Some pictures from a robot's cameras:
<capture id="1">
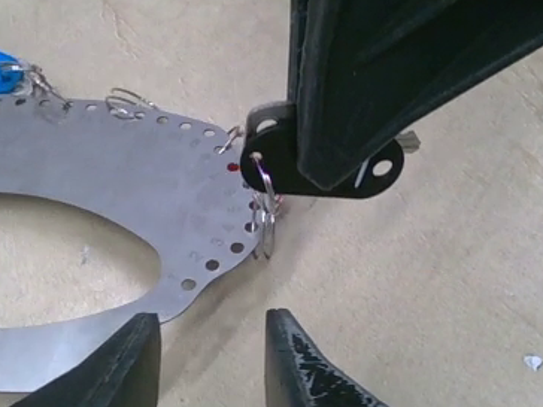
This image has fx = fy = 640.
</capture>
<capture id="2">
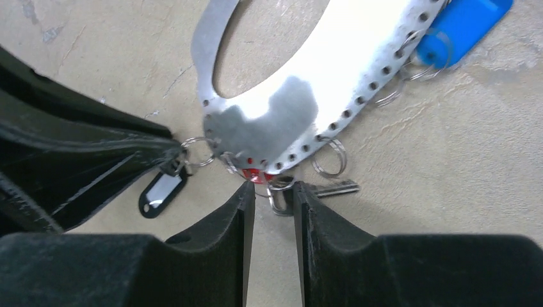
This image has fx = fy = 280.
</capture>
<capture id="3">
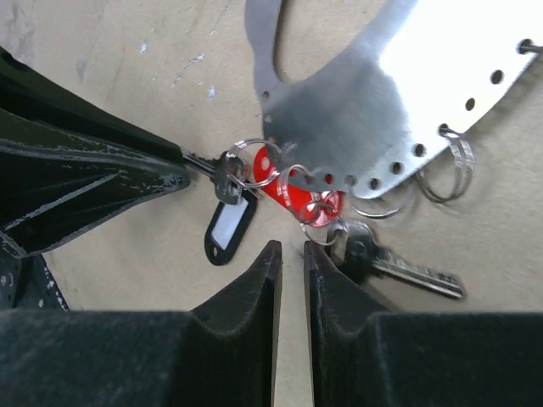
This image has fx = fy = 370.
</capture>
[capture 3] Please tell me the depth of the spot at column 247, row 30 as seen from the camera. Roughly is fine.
17 cm
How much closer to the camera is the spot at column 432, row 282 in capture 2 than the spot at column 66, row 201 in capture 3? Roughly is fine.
14 cm
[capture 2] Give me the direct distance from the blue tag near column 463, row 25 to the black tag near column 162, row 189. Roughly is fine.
20 cm
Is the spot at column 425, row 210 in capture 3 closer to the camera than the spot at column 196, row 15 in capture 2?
yes
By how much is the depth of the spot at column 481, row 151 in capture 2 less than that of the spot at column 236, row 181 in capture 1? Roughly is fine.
9 cm
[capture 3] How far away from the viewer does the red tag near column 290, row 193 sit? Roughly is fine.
16 cm
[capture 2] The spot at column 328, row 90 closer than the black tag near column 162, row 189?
yes
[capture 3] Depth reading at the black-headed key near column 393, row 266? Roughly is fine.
13 cm
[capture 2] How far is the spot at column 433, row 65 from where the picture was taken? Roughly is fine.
14 cm
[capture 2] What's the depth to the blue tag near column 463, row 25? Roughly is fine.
13 cm
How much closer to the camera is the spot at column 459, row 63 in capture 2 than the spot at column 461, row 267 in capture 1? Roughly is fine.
9 cm
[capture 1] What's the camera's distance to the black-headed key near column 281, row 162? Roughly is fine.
17 cm
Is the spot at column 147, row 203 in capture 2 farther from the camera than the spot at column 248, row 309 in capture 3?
yes
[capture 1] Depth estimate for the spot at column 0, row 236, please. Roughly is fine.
22 cm
